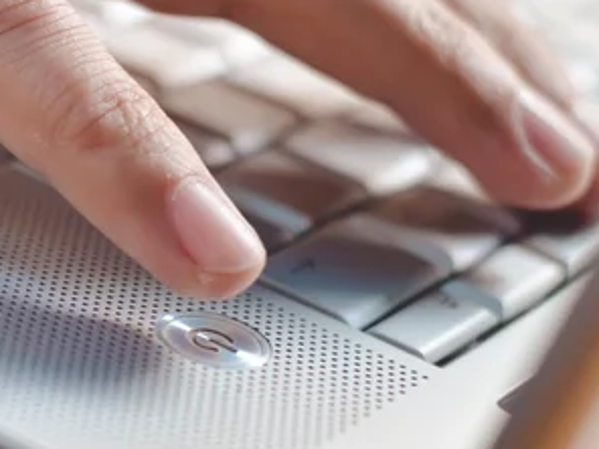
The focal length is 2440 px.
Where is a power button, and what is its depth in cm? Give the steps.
Position in the image: (213, 340)
Opposite edges: (156, 324), (270, 354)
Size in pixels = sqrt((270 - 156)**2 + (354 - 324)**2) = 118 px
Actual size ~ 1.4 cm
Distance = focal length * actual size / size in pixels = 2440 * 1.4 / 118 = 28.9 cm
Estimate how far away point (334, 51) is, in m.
0.365
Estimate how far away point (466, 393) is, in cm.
29.7
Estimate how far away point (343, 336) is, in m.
0.305
